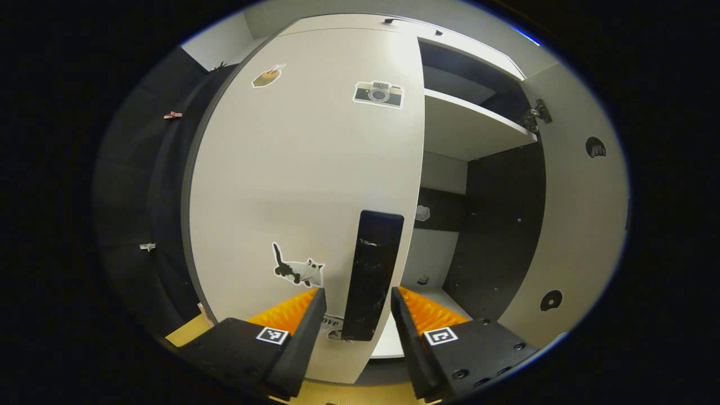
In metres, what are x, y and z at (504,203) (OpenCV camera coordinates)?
(0.291, -0.004, 0.276)

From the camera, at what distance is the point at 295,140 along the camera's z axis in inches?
5.71

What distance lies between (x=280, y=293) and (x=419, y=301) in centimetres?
13.3

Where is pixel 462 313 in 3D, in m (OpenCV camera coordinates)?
(0.253, 0.302, 0.313)

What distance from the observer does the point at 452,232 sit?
438 millimetres

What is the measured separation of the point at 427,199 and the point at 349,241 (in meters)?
0.34

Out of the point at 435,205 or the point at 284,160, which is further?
the point at 435,205

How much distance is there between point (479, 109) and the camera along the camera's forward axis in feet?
0.58

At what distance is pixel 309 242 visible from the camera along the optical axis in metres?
0.15

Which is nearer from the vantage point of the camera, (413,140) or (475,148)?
(413,140)

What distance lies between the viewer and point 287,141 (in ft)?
0.47

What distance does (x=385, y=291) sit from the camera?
0.12 m

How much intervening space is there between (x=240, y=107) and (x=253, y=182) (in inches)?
4.25

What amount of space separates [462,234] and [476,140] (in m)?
0.28

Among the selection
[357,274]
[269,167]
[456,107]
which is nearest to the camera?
[357,274]

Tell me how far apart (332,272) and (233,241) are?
0.11m

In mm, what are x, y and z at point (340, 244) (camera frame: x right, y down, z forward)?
(-17, 38, 149)

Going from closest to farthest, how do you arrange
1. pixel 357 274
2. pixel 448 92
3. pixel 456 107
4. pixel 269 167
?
pixel 357 274 < pixel 269 167 < pixel 456 107 < pixel 448 92

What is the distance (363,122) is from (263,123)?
0.10 metres

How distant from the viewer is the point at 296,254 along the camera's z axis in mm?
149

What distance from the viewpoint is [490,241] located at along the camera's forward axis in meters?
0.31

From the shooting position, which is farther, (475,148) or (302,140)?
(475,148)

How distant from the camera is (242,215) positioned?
146 mm
